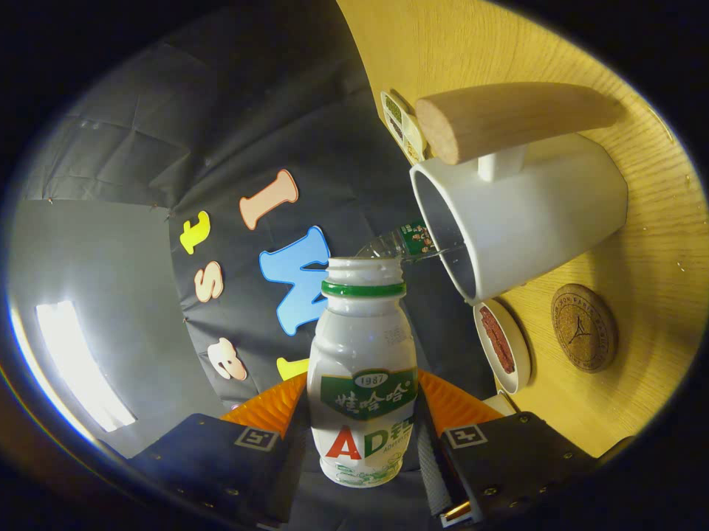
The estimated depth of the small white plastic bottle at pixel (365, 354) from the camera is 92 mm.
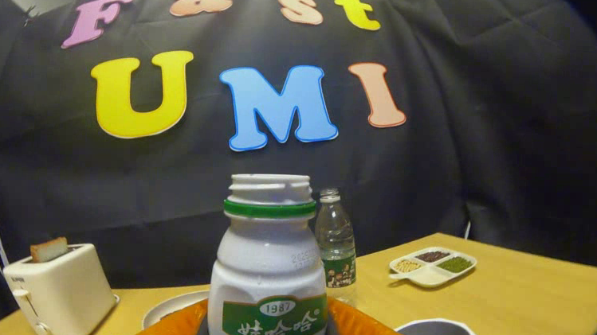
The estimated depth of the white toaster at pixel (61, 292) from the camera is 210 mm.
